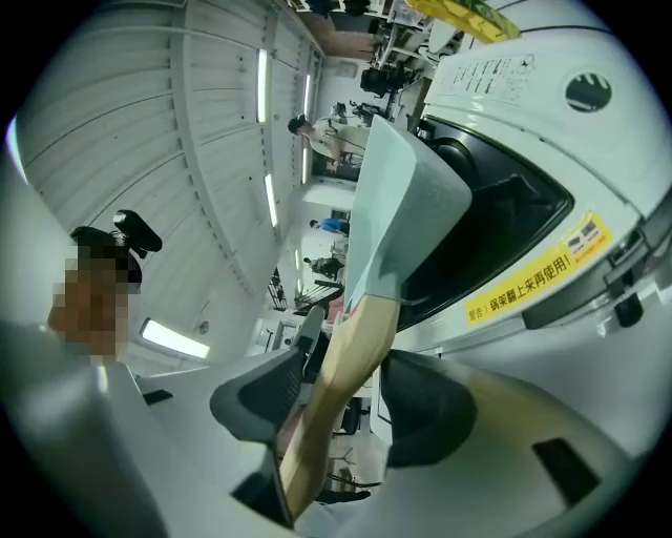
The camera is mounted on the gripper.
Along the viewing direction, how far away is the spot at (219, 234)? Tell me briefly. Depth: 7.8 ft.
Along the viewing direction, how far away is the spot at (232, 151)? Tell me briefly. Depth: 7.0 ft.
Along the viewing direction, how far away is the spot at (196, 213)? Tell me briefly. Depth: 6.0 ft.
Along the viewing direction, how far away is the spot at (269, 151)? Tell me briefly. Depth: 10.3 ft.
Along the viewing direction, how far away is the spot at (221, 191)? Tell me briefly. Depth: 7.3 ft.
